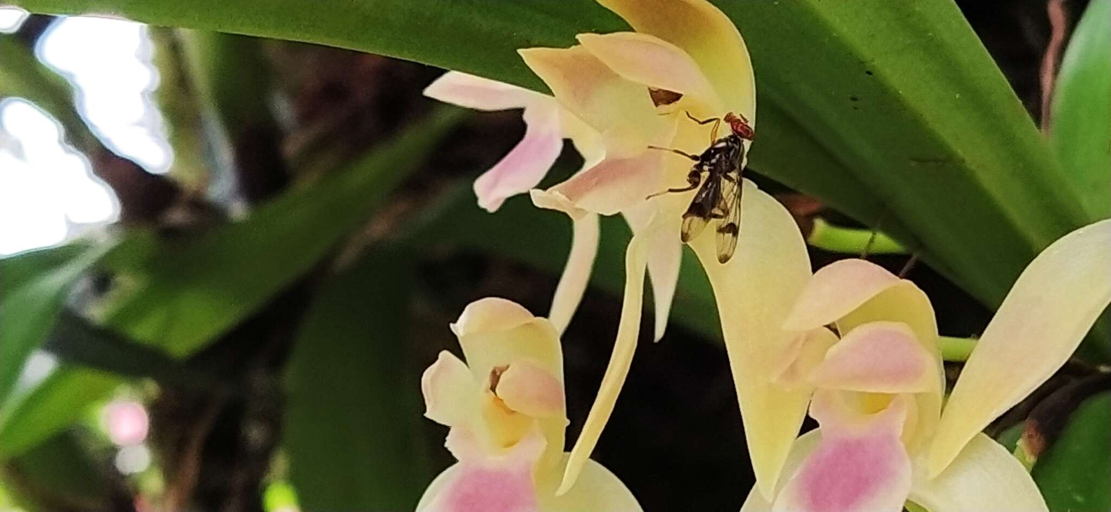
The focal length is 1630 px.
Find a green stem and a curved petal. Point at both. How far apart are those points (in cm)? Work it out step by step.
Green stem: pixel (851, 240), depth: about 10.6 cm
Curved petal: pixel (761, 324), depth: about 8.6 cm
Offset across the image: about 1.0 cm
Depth offset = 10.6 - 8.6 = 2.0 cm
Straight-line distance = sqrt(offset across the image^2 + depth offset^2) = sqrt(1.0^2 + 2.0^2) = 2.2 cm
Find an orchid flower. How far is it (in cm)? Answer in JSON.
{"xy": [531, 167], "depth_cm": 10.5}
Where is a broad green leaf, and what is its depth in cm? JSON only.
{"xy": [265, 249], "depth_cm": 16.1}
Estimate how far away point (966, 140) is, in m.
0.096
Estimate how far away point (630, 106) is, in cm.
8.7
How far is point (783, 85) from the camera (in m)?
0.095
